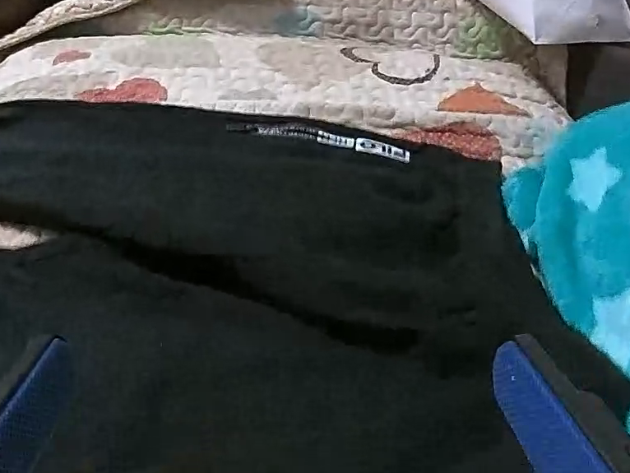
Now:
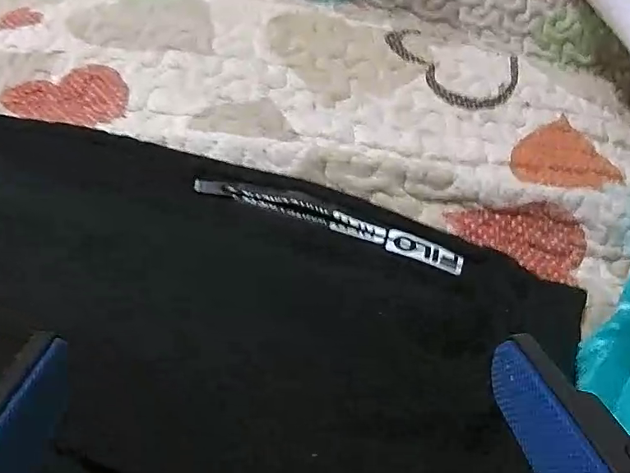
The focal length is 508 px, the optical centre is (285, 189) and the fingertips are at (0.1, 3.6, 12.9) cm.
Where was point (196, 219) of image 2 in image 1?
[229, 144]
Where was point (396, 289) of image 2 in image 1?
[365, 168]
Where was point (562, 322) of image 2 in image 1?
[486, 180]
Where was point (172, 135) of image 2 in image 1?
[205, 103]
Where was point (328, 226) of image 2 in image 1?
[315, 139]
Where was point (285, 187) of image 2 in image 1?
[285, 121]
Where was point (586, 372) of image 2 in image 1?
[511, 200]
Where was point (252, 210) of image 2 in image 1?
[263, 137]
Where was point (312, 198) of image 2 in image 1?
[304, 125]
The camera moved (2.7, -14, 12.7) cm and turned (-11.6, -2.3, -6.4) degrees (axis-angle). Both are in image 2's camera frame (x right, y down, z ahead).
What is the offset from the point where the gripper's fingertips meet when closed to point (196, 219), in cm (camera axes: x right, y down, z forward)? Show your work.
Match in image 1: (229, 144)
Lens distortion: small
Without the rotation = (229, 144) rotated by (11.6, 2.3, 6.4) degrees = (259, 32)
Shift in y = 32 - 219 = -187 px
Pixels from centre = 32 - 189 = -157 px
Depth = (focal length * move down - pixels from centre * move ahead) / shift = (508 * (-14) - (-157) * 12.7) / (-187) = (-7112 - (-1993.9)) / (-187) = -5118.1 / (-187) = 27.4 cm
Right of the camera = (x - centre x) * depth / focal length = (196 - 285) * 27.4 / 508 = -4.8 cm
Down from the camera = (y - centre y) * depth / focal length = (219 - 189) * 27.4 / 508 = 1.6 cm
Offset = (right, down, depth) - fingertips = (-4.8, 1.6, 27.4) - (0.1, 3.6, 12.9) = (-4.9, -2.0, 14.5) cm
Is that point where the fingertips would close? no
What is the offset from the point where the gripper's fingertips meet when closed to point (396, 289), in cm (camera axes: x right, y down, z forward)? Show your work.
Match in image 1: (365, 168)
Lens distortion: small
Without the rotation = (365, 168) rotated by (11.6, 2.3, 6.4) degrees = (396, 73)
Shift in y = 73 - 289 = -216 px
Pixels from centre = 73 - 189 = -116 px
Depth = (focal length * move down - pixels from centre * move ahead) / shift = (508 * (-14) - (-116) * 12.7) / (-216) = (-7112 - (-1473.2)) / (-216) = -5638.8 / (-216) = 26.1 cm
Right of the camera: about 5.9 cm
Down from the camera: about 5.3 cm
Offset = (right, down, depth) - fingertips = (5.9, 5.3, 26.1) - (0.1, 3.6, 12.9) = (5.8, 1.7, 13.2) cm
Is that point where the fingertips would close? no
